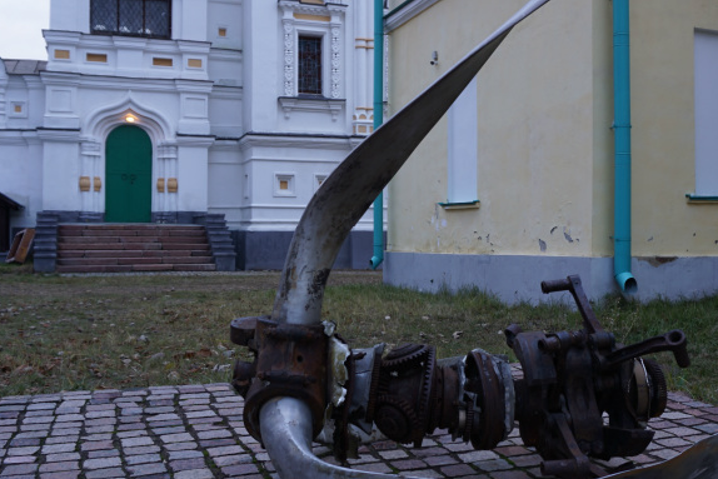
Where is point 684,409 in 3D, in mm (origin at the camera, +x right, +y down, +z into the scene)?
(1763, 922, 4378)

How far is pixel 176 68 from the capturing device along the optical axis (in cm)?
2321

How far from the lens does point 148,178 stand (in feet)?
75.7

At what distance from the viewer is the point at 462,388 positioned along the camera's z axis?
2.94 metres

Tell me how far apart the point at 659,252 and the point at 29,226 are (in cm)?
1966

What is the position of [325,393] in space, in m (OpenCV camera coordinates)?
(-0.11, 0.53, 2.89)

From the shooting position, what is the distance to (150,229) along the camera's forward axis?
72.5 feet

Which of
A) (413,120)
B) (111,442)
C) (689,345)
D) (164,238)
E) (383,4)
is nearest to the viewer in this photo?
(413,120)

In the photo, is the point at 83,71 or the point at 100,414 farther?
the point at 83,71

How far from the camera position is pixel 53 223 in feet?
70.9

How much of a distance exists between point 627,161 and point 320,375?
5.58 m

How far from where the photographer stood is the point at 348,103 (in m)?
23.5

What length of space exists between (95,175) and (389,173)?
21.1 metres

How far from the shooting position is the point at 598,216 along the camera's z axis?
7.74 meters

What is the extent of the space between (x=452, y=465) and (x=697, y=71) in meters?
6.19

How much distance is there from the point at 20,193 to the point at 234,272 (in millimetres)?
7578

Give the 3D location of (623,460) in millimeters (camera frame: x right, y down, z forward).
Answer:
(1135, 950, 3495)

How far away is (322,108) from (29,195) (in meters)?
8.38

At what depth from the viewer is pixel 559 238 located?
822cm

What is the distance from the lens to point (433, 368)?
293cm

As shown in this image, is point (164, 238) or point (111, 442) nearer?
point (111, 442)

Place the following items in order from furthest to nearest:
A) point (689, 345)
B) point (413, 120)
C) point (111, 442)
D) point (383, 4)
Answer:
point (383, 4) → point (689, 345) → point (111, 442) → point (413, 120)

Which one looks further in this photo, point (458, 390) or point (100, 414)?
point (100, 414)
